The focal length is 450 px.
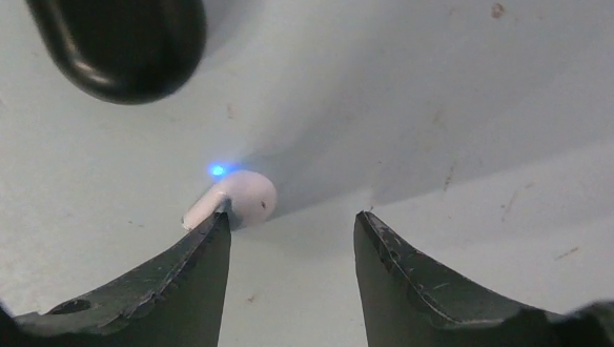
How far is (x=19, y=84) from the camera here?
0.122 meters

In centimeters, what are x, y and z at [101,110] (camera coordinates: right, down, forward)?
(-6.0, -1.8, 12.9)

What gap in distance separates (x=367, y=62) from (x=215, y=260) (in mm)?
73

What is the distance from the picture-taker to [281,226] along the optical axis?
15.6 cm

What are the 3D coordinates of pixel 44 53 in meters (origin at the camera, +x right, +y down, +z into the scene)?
(-0.072, -0.033, 0.120)

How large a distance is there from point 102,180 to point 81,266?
0.033 meters

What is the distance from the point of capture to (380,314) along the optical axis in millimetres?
104

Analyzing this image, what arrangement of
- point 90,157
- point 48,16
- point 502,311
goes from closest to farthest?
point 502,311, point 48,16, point 90,157

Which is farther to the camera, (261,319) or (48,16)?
(261,319)

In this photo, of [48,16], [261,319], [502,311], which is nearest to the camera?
[502,311]

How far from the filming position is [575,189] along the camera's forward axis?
17.2 cm

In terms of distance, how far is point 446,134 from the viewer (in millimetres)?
152

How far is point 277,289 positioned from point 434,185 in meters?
0.068

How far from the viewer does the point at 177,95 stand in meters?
0.131

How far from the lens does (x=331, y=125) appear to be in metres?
0.144

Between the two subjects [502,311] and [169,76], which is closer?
[502,311]

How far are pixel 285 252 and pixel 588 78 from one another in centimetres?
11.9

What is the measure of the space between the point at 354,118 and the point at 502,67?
50 mm

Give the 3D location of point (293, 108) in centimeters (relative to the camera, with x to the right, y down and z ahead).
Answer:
(-0.4, -2.0, 13.9)

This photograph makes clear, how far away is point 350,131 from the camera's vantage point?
0.146m

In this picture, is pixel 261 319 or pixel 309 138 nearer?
pixel 309 138

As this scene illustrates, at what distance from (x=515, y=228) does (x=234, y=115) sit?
0.115 meters

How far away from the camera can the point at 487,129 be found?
0.155 metres
